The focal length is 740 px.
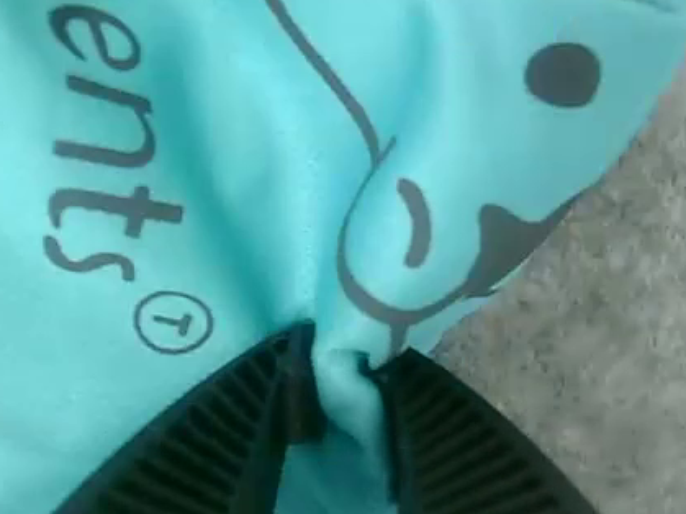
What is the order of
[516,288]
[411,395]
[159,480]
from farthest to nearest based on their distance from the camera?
[516,288] → [411,395] → [159,480]

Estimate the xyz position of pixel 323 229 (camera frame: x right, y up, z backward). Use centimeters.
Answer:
(-0.3, 0.5, -12.7)

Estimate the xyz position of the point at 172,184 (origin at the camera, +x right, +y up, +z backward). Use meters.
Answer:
(-0.029, 0.012, -0.128)

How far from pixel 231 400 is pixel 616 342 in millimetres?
92

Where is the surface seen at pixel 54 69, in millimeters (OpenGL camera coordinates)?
(-46, 30, -120)

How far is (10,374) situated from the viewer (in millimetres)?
128

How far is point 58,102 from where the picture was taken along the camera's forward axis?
0.12m

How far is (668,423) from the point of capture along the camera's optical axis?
0.546ft

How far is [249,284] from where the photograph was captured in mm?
133

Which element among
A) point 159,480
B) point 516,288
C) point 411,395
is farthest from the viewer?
point 516,288

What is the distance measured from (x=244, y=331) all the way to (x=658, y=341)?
93mm

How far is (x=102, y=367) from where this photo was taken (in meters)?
0.13

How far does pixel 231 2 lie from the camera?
0.12m

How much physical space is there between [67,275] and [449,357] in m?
0.07

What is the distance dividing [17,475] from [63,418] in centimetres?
1.2

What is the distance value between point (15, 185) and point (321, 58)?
0.176 feet

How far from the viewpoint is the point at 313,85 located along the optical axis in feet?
0.40

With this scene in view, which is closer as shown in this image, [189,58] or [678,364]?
[189,58]

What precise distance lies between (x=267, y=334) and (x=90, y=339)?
30 mm

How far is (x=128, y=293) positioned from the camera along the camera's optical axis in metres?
0.13

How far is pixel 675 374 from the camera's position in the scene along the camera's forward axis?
0.542 ft
